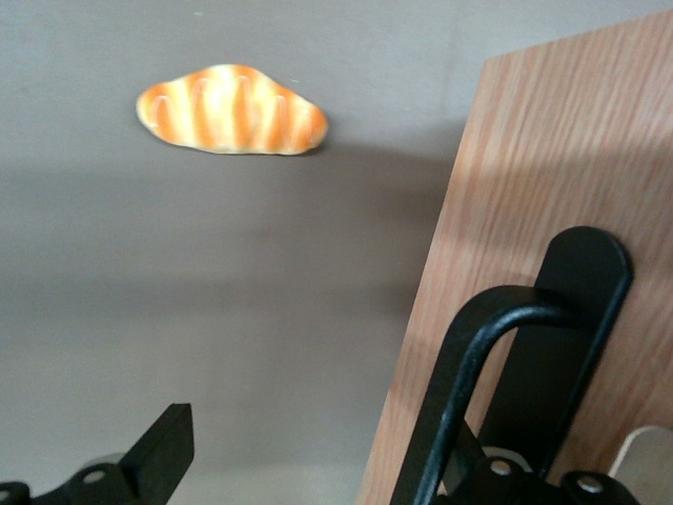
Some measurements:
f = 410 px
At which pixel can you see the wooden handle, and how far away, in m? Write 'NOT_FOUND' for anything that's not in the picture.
NOT_FOUND
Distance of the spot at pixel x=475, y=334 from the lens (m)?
0.116
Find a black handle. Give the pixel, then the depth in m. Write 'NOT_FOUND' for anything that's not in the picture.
x=494, y=390, 0.158 metres
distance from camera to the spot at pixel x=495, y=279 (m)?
0.168
